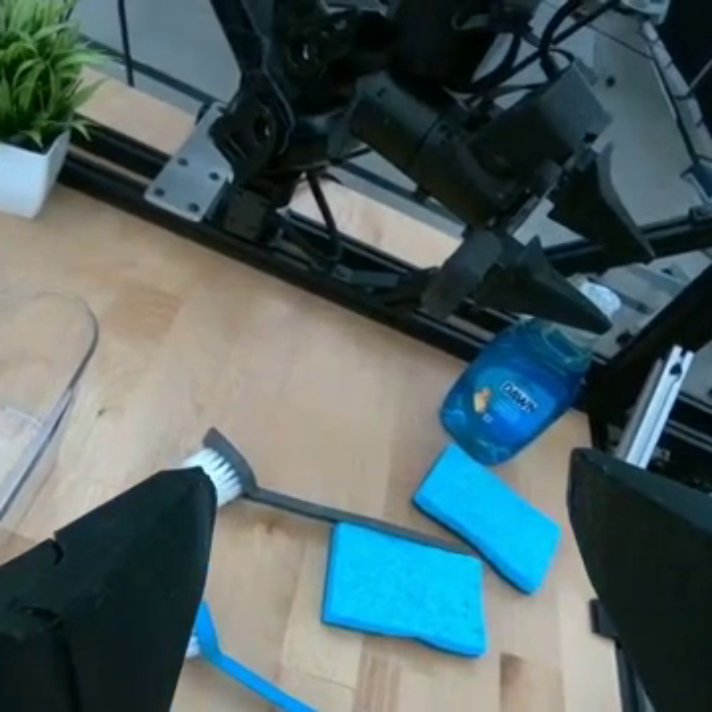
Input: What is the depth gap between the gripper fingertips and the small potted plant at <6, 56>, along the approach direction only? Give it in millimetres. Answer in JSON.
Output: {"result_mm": 343}
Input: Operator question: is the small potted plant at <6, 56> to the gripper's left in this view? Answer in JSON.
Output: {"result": true}
